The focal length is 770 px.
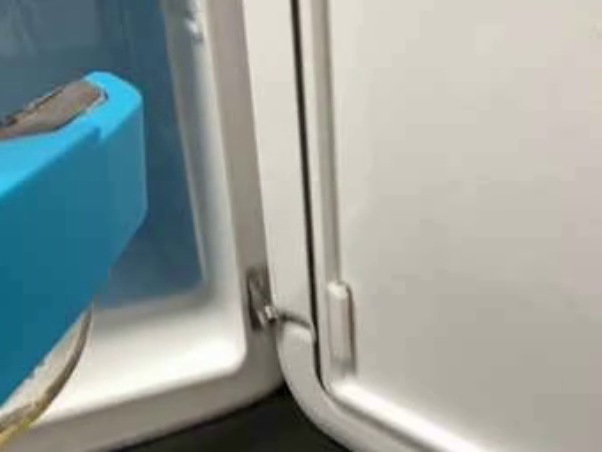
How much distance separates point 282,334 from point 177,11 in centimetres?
15.1

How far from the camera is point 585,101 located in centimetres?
22.1

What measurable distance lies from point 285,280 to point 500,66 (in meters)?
0.143

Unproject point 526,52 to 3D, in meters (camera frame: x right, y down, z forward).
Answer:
(0.065, -0.050, 0.229)

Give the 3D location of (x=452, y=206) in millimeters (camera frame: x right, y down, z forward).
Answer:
(52, -7, 267)

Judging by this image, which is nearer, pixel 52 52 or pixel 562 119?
pixel 562 119

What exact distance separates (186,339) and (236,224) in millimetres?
72

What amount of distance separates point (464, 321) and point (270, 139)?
0.107 meters

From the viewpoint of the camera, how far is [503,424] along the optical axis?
28.3 centimetres

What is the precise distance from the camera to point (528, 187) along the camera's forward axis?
0.243 meters

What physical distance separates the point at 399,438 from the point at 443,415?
2.7cm

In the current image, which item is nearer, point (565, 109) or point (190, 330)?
point (565, 109)

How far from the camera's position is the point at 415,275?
0.289 meters

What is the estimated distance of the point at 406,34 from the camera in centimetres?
25.7

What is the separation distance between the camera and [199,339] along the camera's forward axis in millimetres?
377

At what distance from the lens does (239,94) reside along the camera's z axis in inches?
12.57

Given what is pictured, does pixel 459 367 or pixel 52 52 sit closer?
pixel 459 367

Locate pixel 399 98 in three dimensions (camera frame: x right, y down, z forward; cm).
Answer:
(3.4, -4.4, 26.7)

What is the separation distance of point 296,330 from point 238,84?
0.112 m

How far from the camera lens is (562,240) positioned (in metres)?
0.241

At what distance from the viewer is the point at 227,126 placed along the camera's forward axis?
324 millimetres
